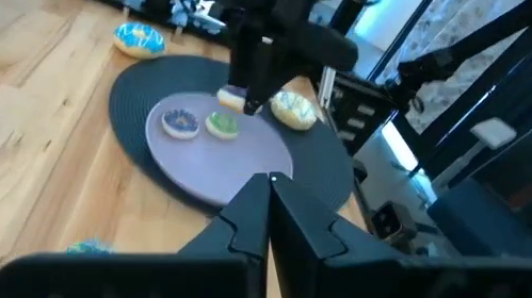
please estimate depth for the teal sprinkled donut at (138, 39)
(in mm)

560

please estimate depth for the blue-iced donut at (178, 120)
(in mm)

451

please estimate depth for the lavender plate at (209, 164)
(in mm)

433

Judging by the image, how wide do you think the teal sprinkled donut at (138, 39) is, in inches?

3.1

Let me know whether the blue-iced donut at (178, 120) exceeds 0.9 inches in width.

Yes.

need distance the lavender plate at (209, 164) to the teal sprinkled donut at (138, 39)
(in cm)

26.1

